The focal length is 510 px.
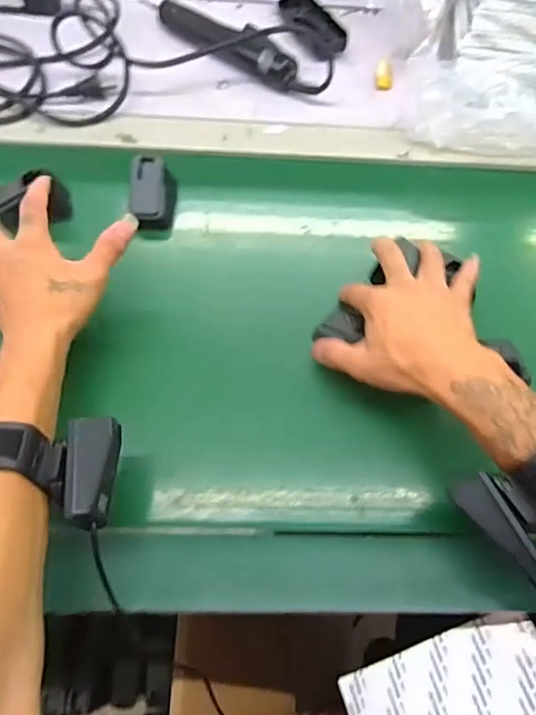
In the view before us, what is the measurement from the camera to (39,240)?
0.438 metres

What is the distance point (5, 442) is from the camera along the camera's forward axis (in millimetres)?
333

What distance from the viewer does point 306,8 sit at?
67.8cm

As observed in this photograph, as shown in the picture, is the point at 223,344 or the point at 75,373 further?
the point at 223,344

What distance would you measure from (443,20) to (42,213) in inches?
19.42

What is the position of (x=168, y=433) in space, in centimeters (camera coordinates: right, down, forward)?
(-12.4, 9.8, 66.5)

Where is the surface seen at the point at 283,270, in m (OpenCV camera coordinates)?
(0.021, -0.104, 0.620)

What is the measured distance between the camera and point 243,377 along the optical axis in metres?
0.676

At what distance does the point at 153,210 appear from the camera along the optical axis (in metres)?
0.522

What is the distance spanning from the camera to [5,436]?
0.335 metres

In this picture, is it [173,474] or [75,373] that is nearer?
[75,373]

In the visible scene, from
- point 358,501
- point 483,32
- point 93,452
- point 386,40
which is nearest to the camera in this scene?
point 93,452

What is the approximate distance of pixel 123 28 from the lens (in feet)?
2.127

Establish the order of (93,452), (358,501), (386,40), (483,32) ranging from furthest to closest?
(386,40) > (483,32) > (358,501) > (93,452)

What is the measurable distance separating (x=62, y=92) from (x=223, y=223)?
9.81 inches

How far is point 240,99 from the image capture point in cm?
61.9

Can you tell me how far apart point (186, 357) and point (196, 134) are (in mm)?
257

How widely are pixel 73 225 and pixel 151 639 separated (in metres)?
0.536

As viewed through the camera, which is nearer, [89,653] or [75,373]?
[75,373]

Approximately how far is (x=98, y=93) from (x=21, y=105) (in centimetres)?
8.1

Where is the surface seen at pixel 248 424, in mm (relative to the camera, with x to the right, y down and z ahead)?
(-24, 92, 693)

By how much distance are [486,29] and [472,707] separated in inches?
25.85

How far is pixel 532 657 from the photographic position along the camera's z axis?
1.173 ft
